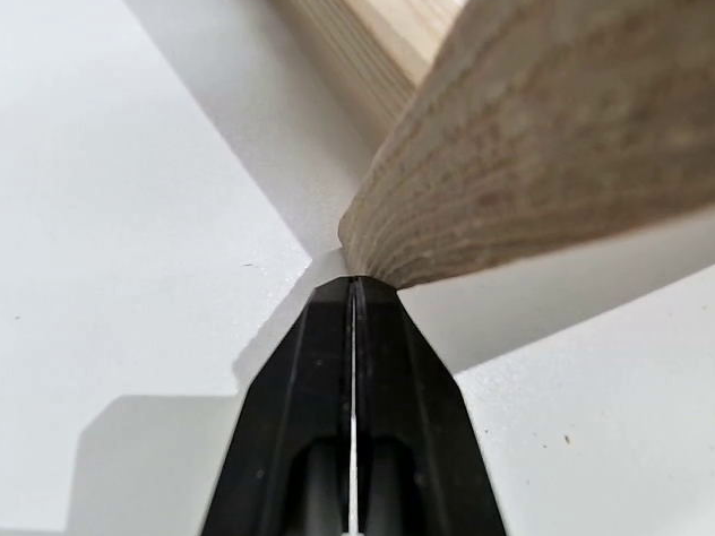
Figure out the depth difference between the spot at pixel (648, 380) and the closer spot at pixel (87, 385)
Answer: ~22 mm
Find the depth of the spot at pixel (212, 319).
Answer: ~101 mm
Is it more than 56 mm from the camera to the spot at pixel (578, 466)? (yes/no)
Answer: Yes
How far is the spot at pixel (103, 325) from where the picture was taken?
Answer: ~97 mm
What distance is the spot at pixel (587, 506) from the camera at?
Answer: ~97 mm
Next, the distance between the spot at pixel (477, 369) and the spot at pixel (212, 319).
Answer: ~83 mm
